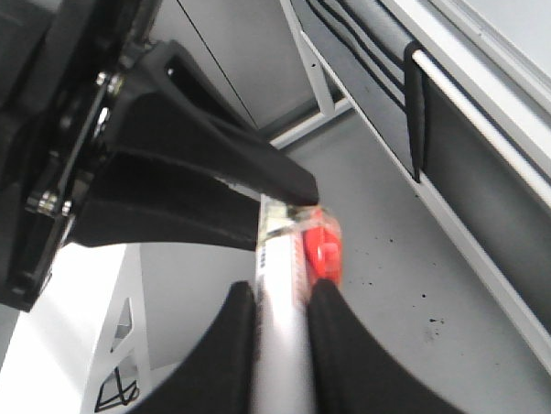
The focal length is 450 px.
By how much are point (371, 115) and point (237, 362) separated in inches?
27.14

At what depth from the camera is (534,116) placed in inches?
11.66

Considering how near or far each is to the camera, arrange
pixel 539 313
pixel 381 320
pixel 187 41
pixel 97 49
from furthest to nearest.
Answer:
pixel 381 320 → pixel 187 41 → pixel 539 313 → pixel 97 49

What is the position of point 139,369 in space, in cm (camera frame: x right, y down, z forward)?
(-15.0, 18.0, 51.0)

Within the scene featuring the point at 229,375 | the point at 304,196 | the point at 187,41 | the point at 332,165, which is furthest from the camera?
the point at 332,165

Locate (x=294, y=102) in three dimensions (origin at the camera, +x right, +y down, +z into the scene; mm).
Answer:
(51, -282, 1198)

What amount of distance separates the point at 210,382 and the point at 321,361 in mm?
21

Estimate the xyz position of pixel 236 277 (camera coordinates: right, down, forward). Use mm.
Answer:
(-106, 191, 1231)

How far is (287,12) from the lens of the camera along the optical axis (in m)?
0.91

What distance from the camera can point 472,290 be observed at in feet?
3.32

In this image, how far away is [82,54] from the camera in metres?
0.12

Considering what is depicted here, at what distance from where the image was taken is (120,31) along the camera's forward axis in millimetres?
126

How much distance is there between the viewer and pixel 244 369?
0.08 metres

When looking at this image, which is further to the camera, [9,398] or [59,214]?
[9,398]

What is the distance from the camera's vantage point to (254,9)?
906 millimetres

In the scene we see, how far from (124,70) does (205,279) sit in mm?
1171

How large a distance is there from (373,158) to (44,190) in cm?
115.2

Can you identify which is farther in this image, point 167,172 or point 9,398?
point 9,398

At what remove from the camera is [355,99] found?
77.5 cm

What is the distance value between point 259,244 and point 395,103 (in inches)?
18.09

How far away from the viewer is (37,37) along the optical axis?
0.363 ft

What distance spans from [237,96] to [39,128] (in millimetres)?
1017

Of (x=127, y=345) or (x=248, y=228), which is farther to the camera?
(x=127, y=345)
